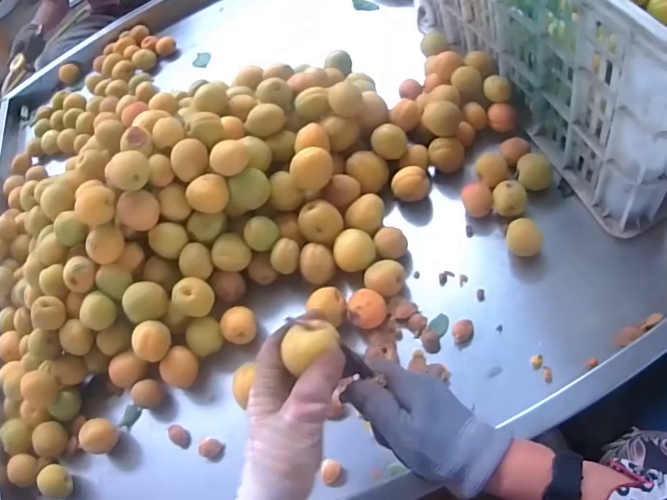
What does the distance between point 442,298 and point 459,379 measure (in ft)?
0.295

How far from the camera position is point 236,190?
0.535 meters

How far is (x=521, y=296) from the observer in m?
0.498

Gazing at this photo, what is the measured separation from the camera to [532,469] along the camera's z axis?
288 mm

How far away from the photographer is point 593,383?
1.286 ft

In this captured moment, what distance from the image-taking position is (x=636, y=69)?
33.6 cm

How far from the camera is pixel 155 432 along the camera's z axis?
521 mm

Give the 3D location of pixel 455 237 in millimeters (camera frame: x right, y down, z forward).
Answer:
(139, -14, 554)

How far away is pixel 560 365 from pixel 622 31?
12.26 inches

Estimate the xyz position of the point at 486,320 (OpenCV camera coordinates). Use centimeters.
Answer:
(15.9, 7.1, 49.3)

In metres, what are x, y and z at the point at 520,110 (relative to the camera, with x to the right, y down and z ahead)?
(0.238, -0.175, 0.581)

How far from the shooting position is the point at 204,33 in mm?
883

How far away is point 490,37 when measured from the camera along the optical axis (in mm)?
561

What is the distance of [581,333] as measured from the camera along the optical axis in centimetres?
46.0
